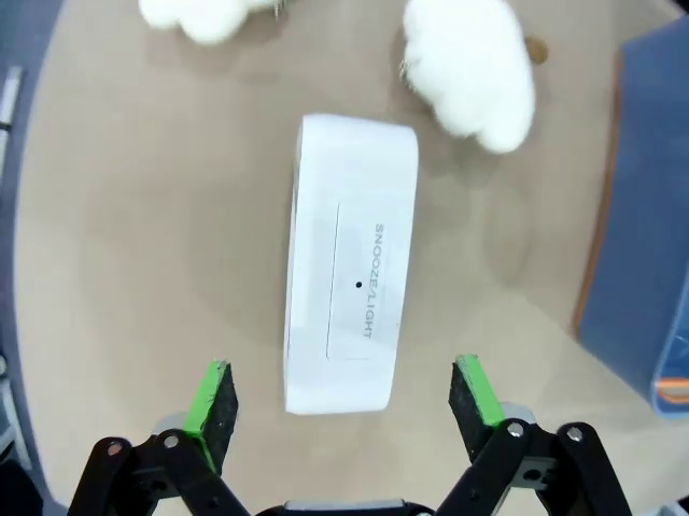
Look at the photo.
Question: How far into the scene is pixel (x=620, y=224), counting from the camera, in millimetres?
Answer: It's roughly 215 millimetres from the lens.

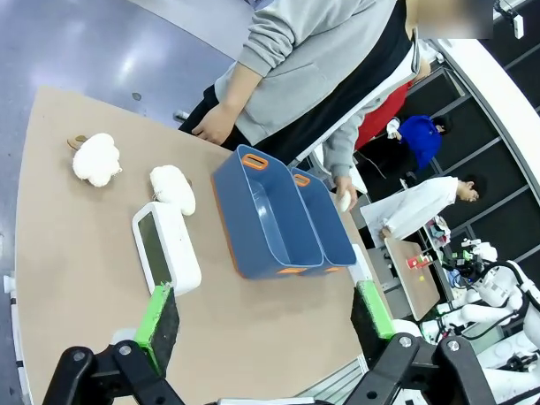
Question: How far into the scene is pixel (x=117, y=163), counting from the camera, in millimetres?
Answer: It's roughly 476 millimetres from the lens.

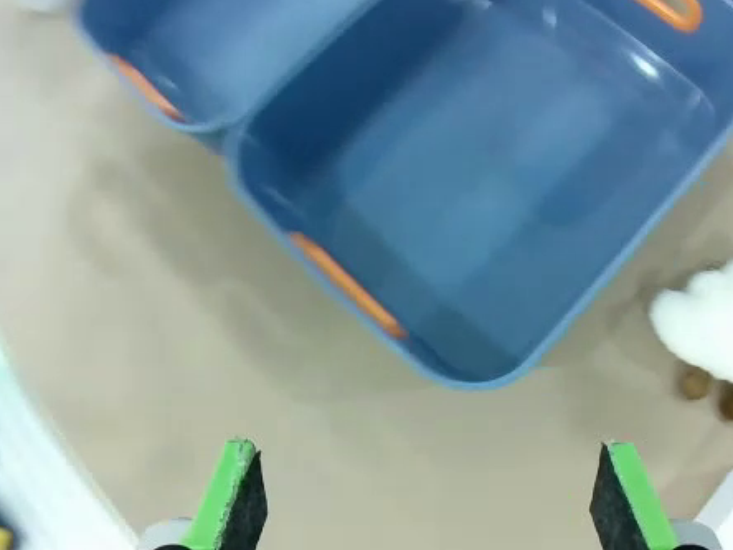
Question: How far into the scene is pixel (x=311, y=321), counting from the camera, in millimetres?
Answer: It's roughly 388 millimetres from the lens.

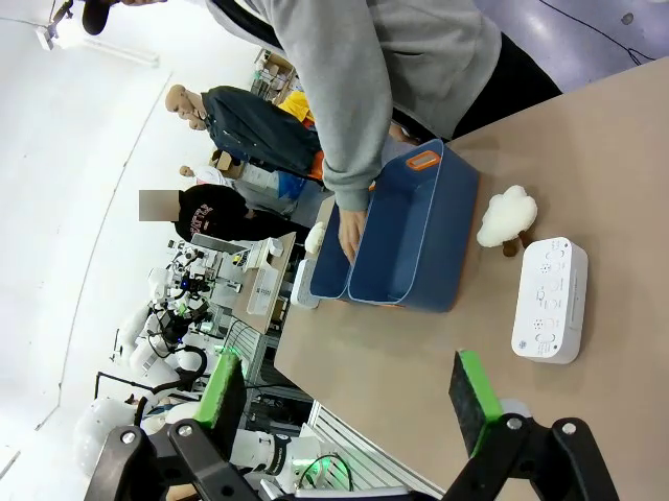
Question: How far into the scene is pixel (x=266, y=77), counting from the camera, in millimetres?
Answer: It's roughly 5295 millimetres from the lens.

